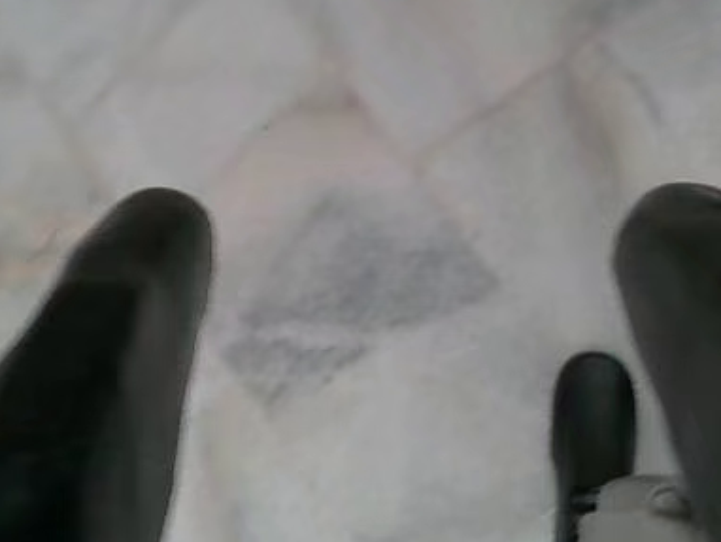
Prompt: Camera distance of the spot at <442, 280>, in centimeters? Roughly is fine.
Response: 66 cm

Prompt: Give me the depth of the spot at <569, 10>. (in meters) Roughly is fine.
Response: 0.65 m

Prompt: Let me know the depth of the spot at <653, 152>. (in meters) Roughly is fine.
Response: 0.64 m

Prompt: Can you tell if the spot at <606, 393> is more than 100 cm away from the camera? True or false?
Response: False

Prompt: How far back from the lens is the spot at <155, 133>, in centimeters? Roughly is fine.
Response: 71 cm

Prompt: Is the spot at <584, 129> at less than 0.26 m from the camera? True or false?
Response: False

